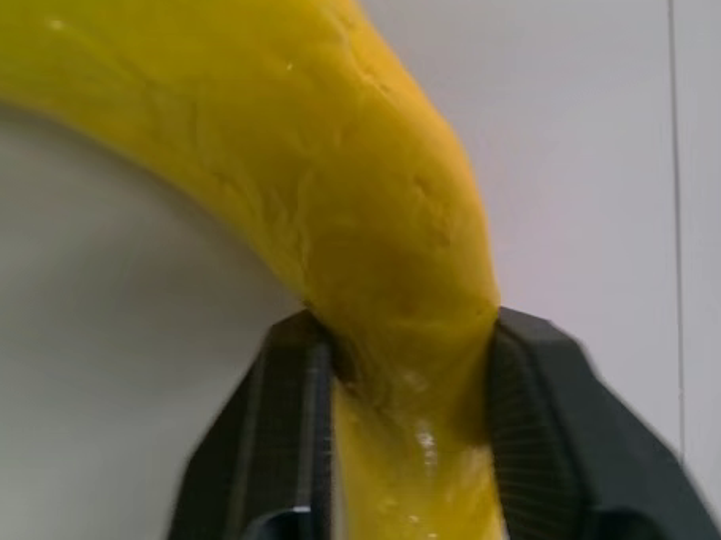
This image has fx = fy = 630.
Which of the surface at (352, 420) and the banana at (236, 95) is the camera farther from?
surface at (352, 420)
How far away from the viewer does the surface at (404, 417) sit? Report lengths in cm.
8.5
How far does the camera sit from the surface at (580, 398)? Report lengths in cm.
6.7
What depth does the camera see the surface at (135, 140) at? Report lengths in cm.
6.7
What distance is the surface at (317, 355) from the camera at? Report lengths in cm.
7.3
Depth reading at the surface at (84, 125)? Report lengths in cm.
6.5
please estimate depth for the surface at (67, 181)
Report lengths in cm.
7.9
